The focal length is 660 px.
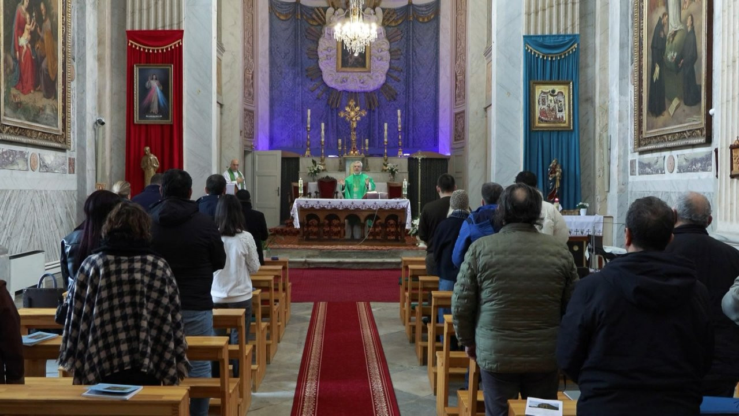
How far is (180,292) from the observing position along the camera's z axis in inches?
162

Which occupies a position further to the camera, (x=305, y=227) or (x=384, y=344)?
(x=305, y=227)

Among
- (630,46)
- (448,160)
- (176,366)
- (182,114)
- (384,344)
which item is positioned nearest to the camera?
(176,366)

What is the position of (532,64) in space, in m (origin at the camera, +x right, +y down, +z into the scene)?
(3.04, -2.69, 12.27)

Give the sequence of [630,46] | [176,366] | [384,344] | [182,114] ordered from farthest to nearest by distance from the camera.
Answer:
[182,114] → [630,46] → [384,344] → [176,366]

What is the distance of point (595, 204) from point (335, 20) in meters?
11.5

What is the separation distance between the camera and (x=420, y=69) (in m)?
21.0

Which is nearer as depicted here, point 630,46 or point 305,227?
point 630,46

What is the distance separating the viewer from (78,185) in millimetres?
10562

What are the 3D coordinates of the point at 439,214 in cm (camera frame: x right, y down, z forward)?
(69, 6, 645)

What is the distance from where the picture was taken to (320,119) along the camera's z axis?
21.1 m

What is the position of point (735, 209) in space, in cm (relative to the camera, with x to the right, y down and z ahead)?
(362, 1, 649)

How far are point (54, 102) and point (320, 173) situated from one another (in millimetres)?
9478

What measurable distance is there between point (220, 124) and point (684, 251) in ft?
47.8

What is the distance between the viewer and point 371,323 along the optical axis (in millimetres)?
7859

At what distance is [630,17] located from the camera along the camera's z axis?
10.3 meters

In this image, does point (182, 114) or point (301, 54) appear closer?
point (182, 114)

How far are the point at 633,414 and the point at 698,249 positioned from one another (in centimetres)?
136

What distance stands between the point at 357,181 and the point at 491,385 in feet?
40.8

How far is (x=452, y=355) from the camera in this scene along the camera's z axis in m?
4.84

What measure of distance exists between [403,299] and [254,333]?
2.08 meters

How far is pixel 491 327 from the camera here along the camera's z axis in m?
3.20

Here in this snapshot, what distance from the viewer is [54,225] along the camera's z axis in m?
9.67
